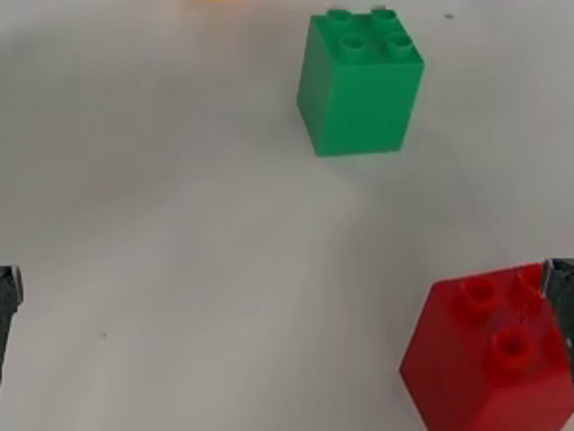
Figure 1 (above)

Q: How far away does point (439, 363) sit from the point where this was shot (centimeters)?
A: ~18.4 cm.
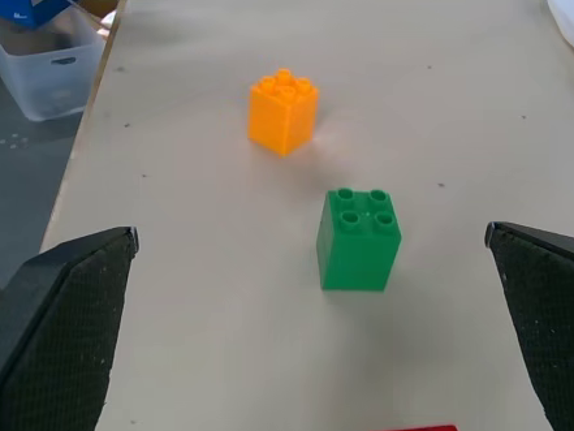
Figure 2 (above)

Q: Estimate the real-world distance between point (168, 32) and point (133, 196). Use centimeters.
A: ~20.9 cm.
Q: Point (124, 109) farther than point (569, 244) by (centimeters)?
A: ~25.9 cm.
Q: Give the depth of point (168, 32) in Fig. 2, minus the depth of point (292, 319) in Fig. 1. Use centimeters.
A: 22.0 cm.
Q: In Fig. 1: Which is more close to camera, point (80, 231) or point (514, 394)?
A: Point (514, 394).
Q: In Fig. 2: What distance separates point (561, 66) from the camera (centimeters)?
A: ~46.2 cm.
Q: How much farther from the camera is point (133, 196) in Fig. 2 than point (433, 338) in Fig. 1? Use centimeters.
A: 9.7 cm.
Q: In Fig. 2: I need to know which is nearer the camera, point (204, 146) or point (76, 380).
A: Point (76, 380).
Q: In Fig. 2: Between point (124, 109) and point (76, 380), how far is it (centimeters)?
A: ~29.3 cm.
